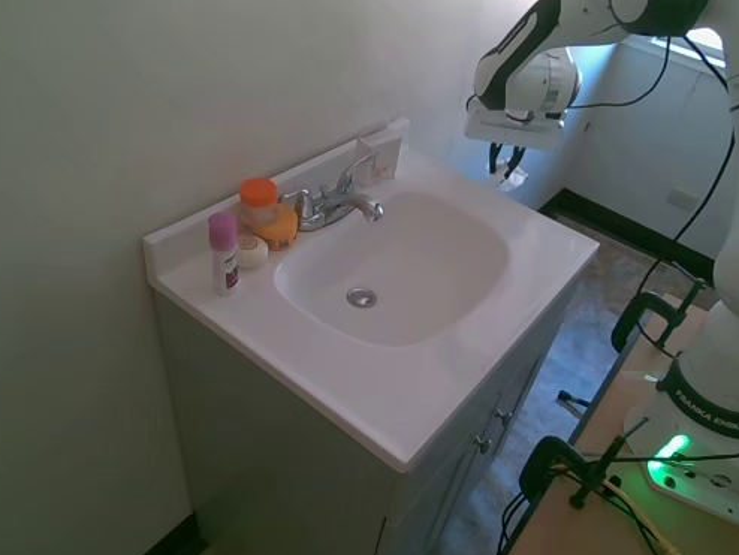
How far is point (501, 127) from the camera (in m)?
1.180
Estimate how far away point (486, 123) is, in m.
1.179
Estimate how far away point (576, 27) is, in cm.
82.0
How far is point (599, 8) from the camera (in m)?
0.784
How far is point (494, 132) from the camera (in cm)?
118.9
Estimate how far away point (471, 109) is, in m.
1.160
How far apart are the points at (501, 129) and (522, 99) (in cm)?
18.7
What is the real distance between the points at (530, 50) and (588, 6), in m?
0.105
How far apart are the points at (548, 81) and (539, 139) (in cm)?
21.2
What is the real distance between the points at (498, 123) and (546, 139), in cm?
10.4
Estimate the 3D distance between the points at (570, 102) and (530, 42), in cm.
18.2
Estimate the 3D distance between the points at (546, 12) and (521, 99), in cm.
17.4
